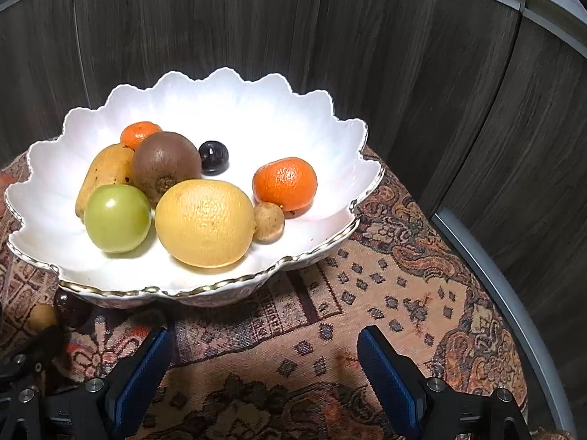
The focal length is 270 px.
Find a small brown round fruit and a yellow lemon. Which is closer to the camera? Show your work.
Small brown round fruit: at (269, 215), depth: about 17.2 cm
Yellow lemon: at (206, 224), depth: about 13.7 cm
Compare the depths: 13.7 < 17.2
Closer to the camera: yellow lemon
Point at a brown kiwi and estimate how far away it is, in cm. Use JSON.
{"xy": [167, 159], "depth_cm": 17.2}
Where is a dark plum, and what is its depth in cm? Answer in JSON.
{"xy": [213, 151], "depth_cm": 21.8}
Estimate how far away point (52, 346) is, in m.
0.118
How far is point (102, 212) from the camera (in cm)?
14.3
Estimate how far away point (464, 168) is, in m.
0.272
